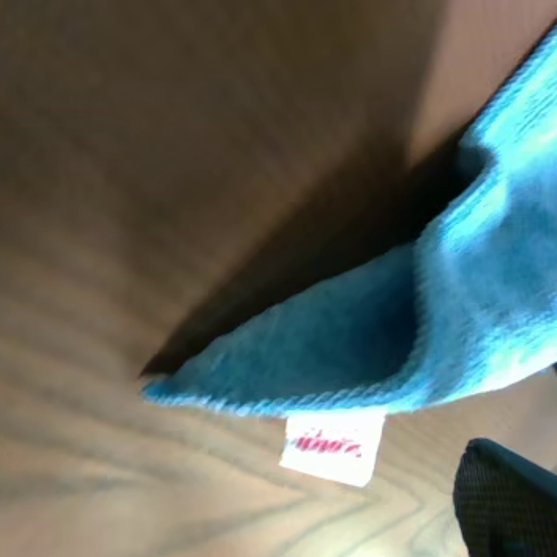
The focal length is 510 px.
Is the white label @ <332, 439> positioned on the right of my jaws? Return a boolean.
true
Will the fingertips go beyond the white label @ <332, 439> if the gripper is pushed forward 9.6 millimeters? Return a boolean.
false
